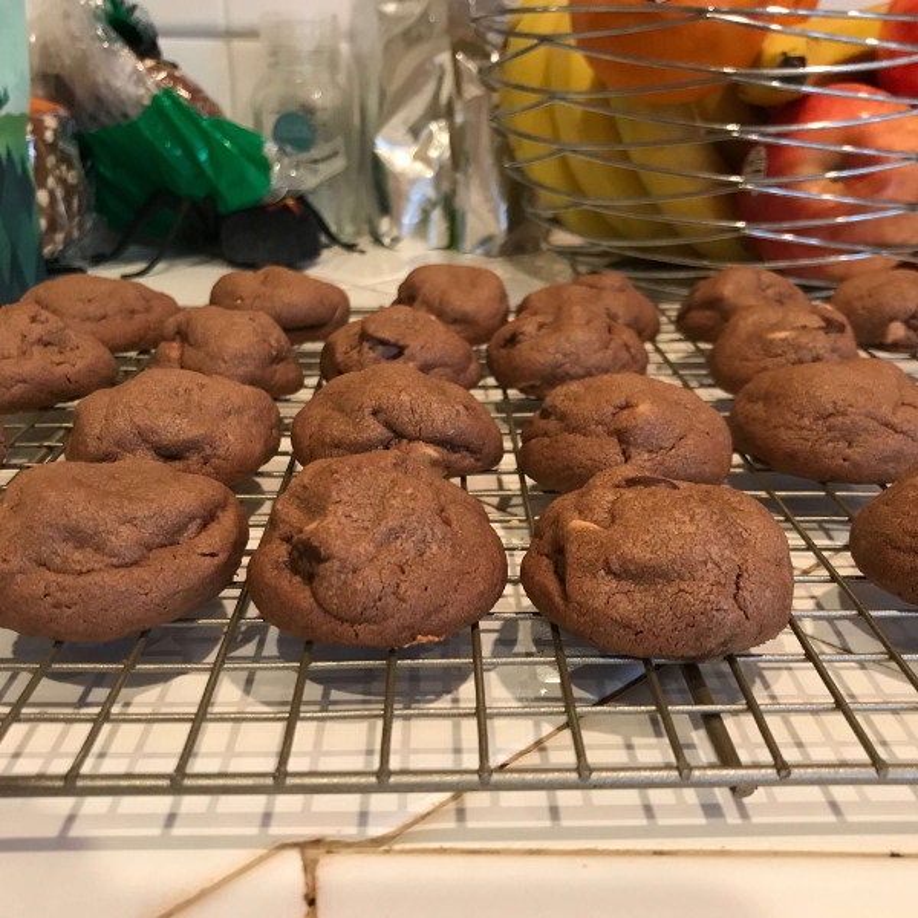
How wide is the clear water bottle, for grasping purposes?
Approx. 6.8 cm.

distance camera the green plastic bag located at (176, 161)
Approx. 79.8 cm.

Give the true size of the clear water bottle along its longest axis.
Approx. 15.0 cm.

